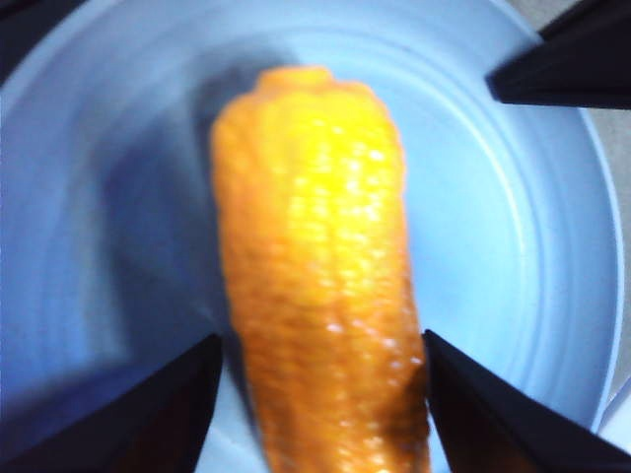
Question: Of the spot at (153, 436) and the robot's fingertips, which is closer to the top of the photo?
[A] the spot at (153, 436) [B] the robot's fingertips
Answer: [B]

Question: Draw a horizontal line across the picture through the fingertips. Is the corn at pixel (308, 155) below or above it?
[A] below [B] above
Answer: [B]

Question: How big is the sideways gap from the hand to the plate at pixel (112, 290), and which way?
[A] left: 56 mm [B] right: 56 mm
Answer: [A]

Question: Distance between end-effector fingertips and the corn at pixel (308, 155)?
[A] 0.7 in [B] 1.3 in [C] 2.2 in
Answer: [C]

